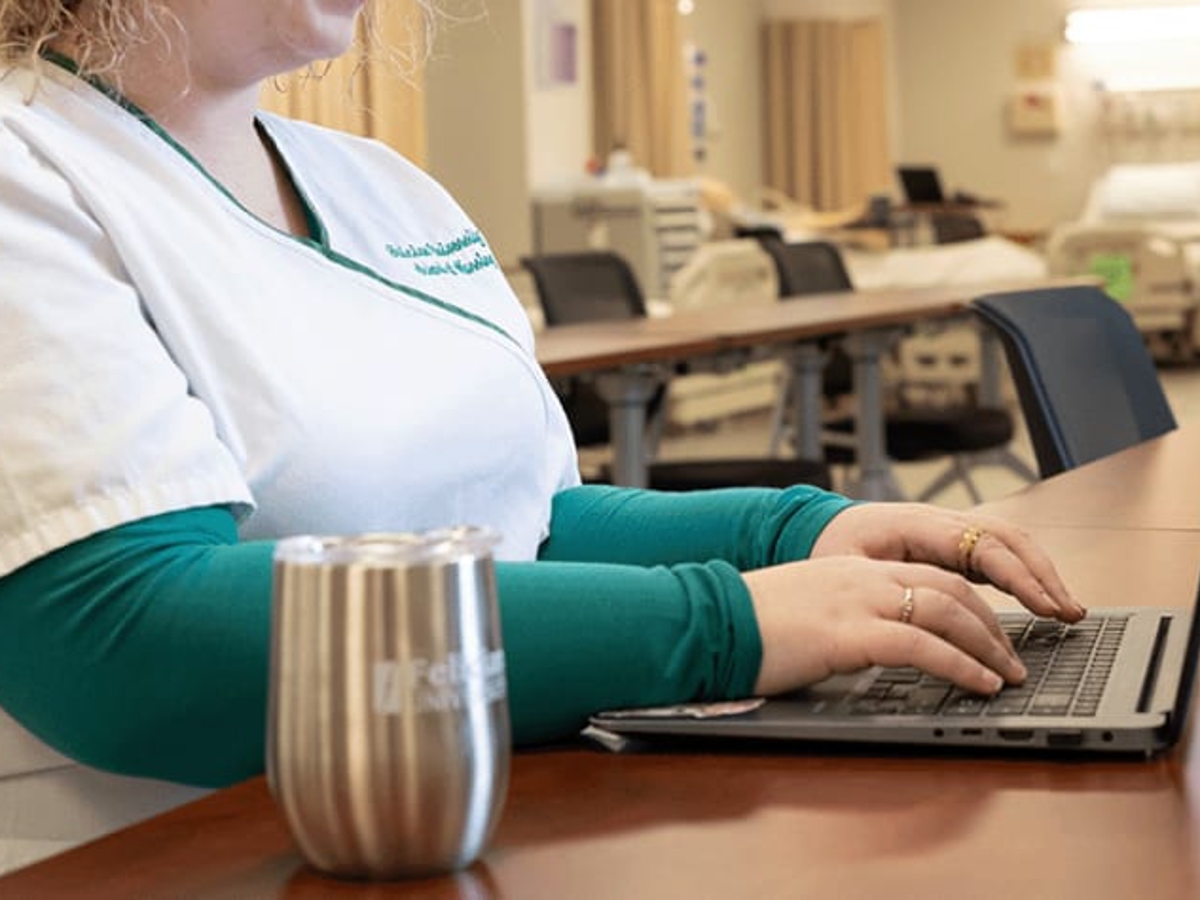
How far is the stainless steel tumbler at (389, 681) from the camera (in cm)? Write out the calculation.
Edge pixels: (389, 535), (389, 878)
Real size ≈ 13.5 cm
Size in the image = 878 - 535 = 343 px
Focal length ≈ 2330 px
Depth = focal length × real size / size in the image = 2330 × 13.5 / 343 = 91.7 cm
